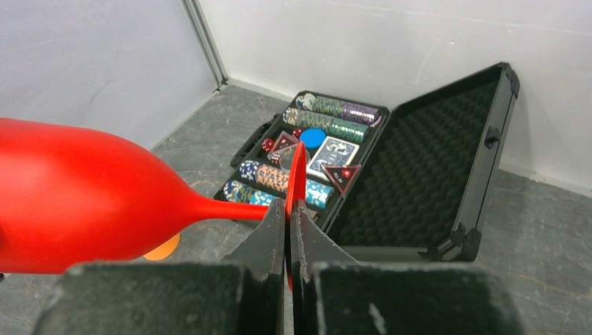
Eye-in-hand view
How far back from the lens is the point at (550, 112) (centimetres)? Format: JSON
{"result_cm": 47.8}
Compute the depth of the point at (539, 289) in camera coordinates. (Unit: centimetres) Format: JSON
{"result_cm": 42.8}
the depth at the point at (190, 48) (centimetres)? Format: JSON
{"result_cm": 83.1}
